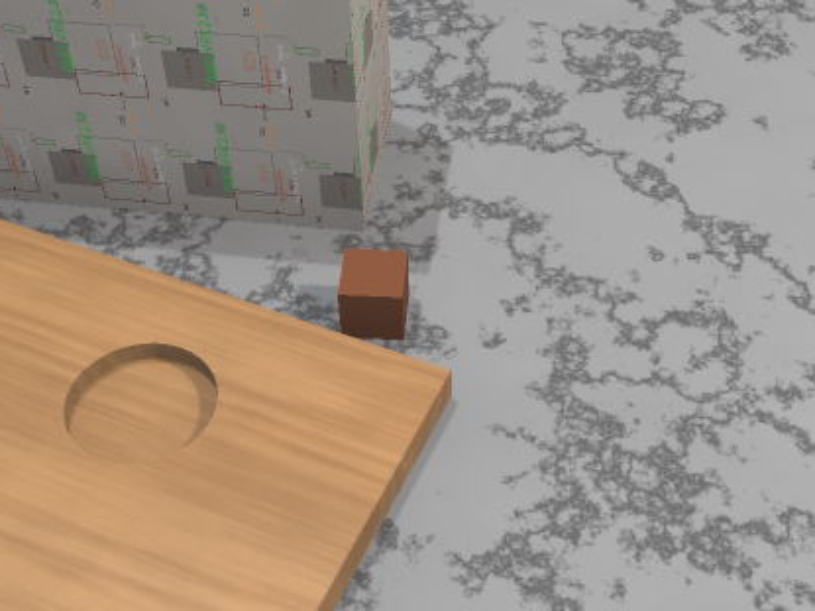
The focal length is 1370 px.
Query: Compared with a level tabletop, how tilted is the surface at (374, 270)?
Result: ~0 degrees.
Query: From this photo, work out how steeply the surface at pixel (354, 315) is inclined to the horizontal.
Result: ~90 degrees.
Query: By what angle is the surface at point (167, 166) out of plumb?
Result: ~0 degrees.
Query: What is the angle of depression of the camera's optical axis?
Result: ~48 degrees.
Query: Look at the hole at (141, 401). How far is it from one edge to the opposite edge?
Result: ~2 in.
